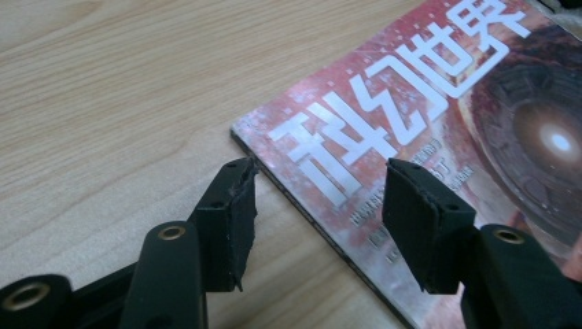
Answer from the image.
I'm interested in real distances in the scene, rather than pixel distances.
The point at (288, 200) lies at a distance from the point at (132, 78) of about 87 millimeters.
The point at (132, 78) lies at roughly 130 millimeters from the camera.
Measured from the camera, the closer of the point at (125, 243) and the point at (177, 119) is the point at (125, 243).
